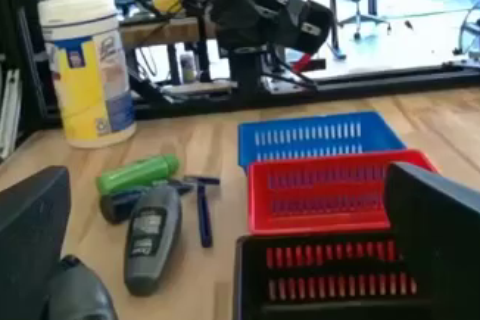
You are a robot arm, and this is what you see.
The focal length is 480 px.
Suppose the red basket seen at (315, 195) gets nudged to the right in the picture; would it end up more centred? No.
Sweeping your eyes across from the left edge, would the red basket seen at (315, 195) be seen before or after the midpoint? After.
